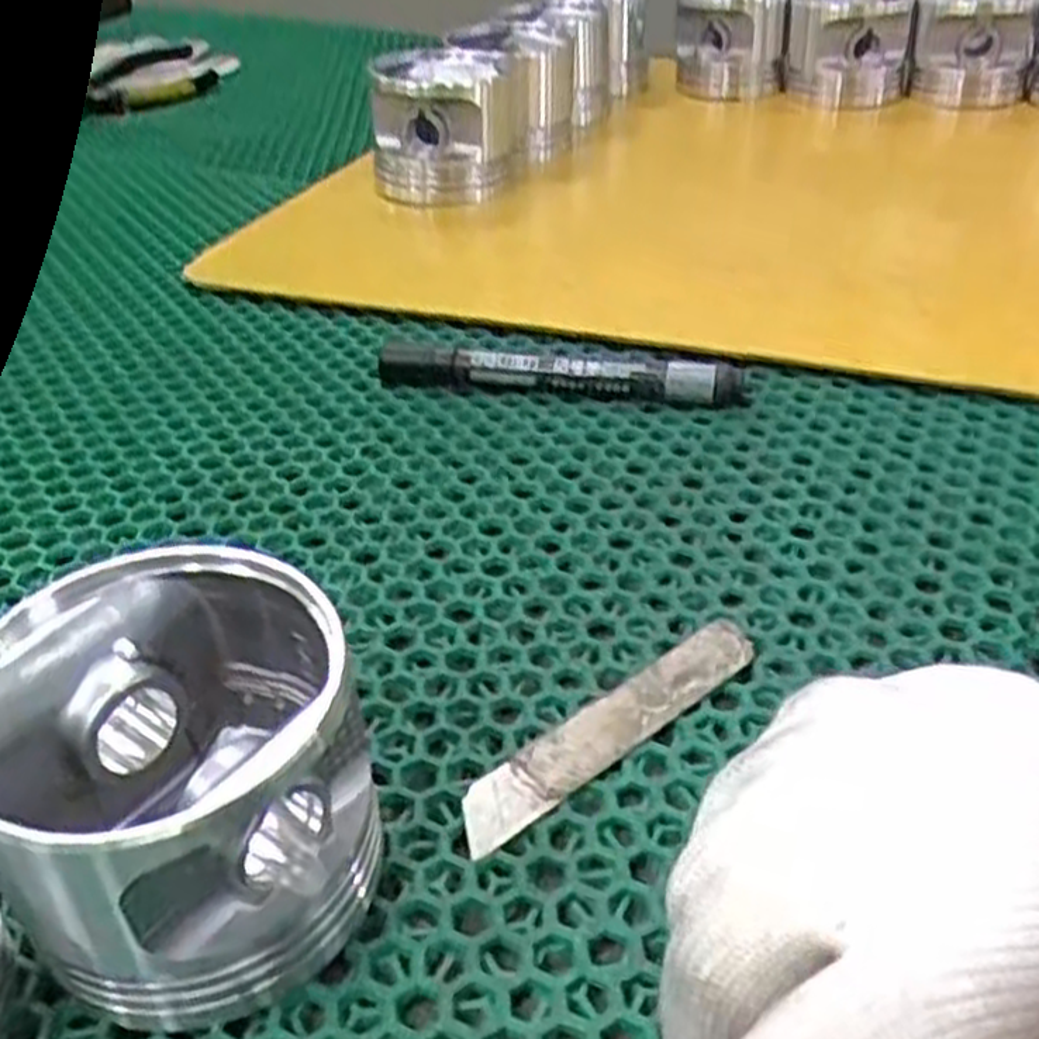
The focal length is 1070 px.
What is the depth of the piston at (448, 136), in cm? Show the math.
Edge pixels: (371, 126), (527, 126)
True span: about 8.9 cm
Span in pixels = 527 - 371 = 156 px
Distance from the camera = focal length * true span / span in pixels = 1070 * 8.9 / 156 = 61.0 cm
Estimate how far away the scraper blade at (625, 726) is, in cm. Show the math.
Edge pixels: (464, 832), (741, 630)
True span: about 9.1 cm
Span in pixels = sqrt((741 - 464)^2 + (832 - 630)^2) = 343 px
Distance from the camera = focal length * true span / span in pixels = 1070 * 9.1 / 343 = 28.4 cm
